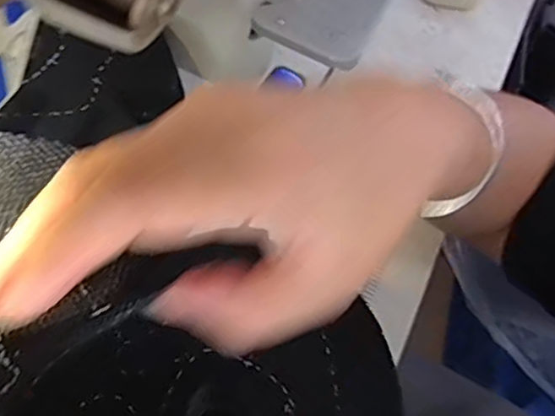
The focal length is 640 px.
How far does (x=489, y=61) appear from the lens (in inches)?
20.15

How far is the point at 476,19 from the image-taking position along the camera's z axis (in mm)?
530

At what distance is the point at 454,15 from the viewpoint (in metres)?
0.528

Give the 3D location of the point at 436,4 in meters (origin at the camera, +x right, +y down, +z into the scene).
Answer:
(0.130, -0.169, 0.533)

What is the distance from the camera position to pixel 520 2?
54.1 centimetres

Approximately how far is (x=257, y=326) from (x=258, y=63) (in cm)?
29.5

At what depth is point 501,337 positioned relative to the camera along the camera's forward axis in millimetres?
714

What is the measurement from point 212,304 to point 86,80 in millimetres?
232

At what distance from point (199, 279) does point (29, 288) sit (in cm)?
5.2

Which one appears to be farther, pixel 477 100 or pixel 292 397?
pixel 292 397

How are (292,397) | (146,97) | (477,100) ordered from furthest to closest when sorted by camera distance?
(146,97), (292,397), (477,100)

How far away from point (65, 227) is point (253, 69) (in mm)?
315

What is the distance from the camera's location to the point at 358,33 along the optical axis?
392 millimetres

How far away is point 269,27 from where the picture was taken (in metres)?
0.383

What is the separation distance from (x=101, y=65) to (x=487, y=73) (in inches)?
11.73

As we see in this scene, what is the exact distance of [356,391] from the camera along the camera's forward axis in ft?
1.109

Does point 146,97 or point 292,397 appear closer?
point 292,397

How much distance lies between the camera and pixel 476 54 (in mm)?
518

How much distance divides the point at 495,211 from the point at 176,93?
7.91 inches

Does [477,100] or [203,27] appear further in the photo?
[203,27]

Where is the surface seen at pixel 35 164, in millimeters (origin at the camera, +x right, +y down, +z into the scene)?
(-84, -15, 215)

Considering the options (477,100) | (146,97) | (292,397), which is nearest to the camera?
(477,100)

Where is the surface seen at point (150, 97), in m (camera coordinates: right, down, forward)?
(-0.080, -0.069, 0.391)
